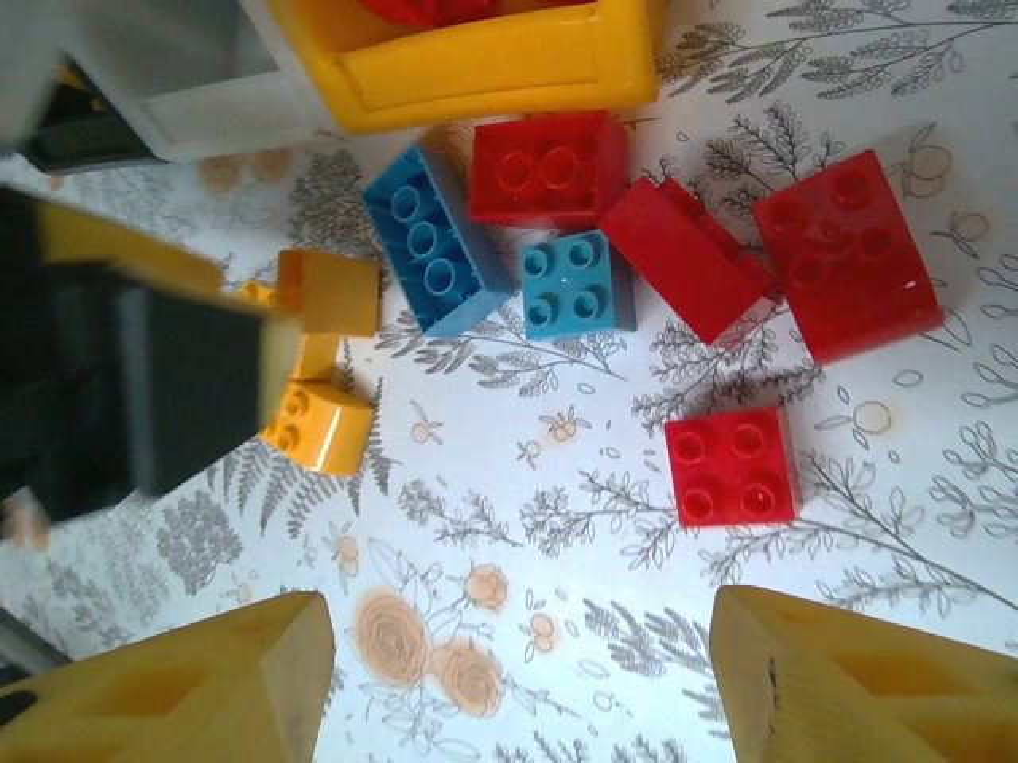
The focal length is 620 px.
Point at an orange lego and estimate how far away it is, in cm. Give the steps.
Location: (320, 428)
Edge pixels: (304, 464), (339, 390)
Size in pixels = √((339 − 304)² + (464 − 390)²) = 82 px
True size ≈ 3.4 cm
Depth = focal length × true size / size in pixels = 620 × 3.4 / 82 = 25.7 cm
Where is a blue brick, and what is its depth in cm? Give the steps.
Location: (578, 285)
Edge pixels: (524, 289), (630, 278)
Size in pixels = √((630 − 524)² + (289 − 278)²) = 107 px
True size ≈ 3.4 cm
Depth = focal length × true size / size in pixels = 620 × 3.4 / 107 = 19.7 cm
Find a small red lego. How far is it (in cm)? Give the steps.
Location: (734, 468)
Edge pixels: (673, 481), (792, 461)
Size in pixels = √((792 − 673)² + (481 − 461)²) = 121 px
True size ≈ 3.2 cm
Depth = focal length × true size / size in pixels = 620 × 3.2 / 121 = 16.4 cm
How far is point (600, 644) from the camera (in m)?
0.214
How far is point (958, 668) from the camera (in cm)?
6.6
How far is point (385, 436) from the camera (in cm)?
26.2
